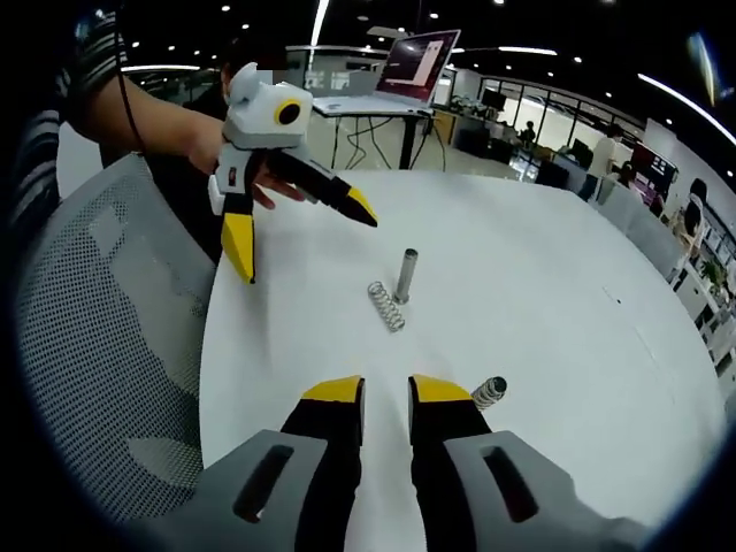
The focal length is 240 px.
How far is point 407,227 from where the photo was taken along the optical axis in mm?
348

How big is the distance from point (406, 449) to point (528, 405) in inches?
4.44

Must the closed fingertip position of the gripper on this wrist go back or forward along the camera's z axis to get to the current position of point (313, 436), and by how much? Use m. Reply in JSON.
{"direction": "back", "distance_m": 0.065}

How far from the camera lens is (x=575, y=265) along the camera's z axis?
0.339 metres

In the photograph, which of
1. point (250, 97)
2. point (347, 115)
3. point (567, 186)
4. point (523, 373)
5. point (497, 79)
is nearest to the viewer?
point (250, 97)

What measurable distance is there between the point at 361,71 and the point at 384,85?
4415 mm

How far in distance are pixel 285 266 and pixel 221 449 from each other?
0.654 ft

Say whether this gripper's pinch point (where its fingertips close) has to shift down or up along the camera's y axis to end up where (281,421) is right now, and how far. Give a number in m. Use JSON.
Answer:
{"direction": "down", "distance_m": 0.042}

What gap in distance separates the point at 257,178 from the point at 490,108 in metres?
5.004

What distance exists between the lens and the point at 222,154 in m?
0.162

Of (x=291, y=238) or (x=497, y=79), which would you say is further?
(x=497, y=79)

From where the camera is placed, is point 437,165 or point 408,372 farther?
point 437,165

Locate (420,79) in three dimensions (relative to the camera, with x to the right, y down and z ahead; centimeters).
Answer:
(11.0, -49.7, 47.2)

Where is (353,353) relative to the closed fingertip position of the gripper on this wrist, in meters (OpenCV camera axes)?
(-0.023, 0.003, 0.065)

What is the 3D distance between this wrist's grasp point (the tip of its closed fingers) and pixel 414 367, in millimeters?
67

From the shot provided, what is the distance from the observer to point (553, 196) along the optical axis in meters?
0.656

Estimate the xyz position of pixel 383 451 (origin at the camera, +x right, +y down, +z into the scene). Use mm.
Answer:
(4, 119, 132)

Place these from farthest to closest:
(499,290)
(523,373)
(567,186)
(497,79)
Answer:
(497,79) > (567,186) > (499,290) > (523,373)

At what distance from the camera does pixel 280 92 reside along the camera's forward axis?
0.493 ft

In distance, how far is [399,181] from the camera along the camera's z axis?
49.3cm

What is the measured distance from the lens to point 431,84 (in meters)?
0.439

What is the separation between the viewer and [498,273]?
11.41 inches

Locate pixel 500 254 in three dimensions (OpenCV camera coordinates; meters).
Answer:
(0.181, -0.028, 0.324)

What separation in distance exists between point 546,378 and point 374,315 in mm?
182

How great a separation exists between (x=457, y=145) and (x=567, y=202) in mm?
4095

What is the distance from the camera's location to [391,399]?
0.163 m
